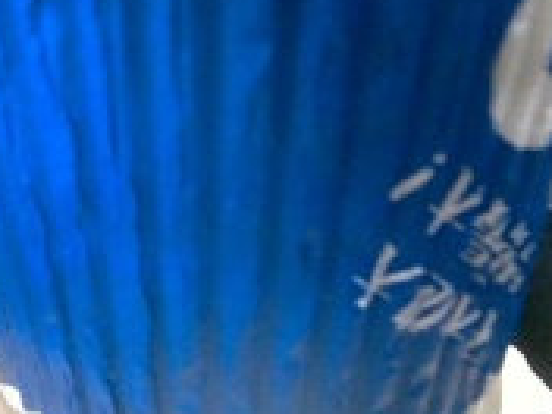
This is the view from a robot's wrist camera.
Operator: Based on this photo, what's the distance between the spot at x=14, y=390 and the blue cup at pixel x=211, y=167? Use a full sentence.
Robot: The distance from the spot at x=14, y=390 to the blue cup at pixel x=211, y=167 is 0.039 meters.
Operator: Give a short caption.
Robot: Ridged surface with pale lettering
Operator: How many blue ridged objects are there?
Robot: Just one
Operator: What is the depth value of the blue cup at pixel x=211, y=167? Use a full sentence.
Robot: The distance from the camera to the blue cup at pixel x=211, y=167 is 0.050 meters.
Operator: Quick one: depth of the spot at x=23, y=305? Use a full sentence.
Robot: From where the picture was taken, the spot at x=23, y=305 is about 0.062 meters away.
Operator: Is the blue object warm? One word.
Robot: Unknown
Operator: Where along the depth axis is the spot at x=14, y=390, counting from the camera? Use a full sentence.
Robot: The depth of the spot at x=14, y=390 is 0.071 meters.
